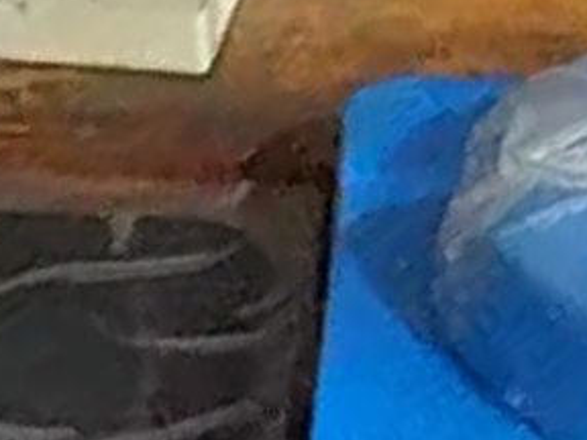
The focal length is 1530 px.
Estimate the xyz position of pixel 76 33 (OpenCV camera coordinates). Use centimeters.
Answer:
(-8.8, -7.6, 63.9)

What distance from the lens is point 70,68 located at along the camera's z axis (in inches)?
25.21

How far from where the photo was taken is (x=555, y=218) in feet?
1.295

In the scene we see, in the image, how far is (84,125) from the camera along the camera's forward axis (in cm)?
61.8

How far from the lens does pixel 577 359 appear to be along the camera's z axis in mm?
392

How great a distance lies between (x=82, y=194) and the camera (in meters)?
0.593

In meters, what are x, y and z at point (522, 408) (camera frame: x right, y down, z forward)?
(0.062, 0.051, 0.413)

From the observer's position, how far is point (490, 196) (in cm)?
40.3

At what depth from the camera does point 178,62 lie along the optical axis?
0.635 m

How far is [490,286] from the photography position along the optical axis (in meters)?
0.410

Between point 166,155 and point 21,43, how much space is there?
0.274ft

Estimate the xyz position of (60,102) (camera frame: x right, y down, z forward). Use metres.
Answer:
(-0.092, -0.047, 0.627)

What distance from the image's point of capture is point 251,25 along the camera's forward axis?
0.683 metres

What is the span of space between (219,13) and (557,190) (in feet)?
0.948
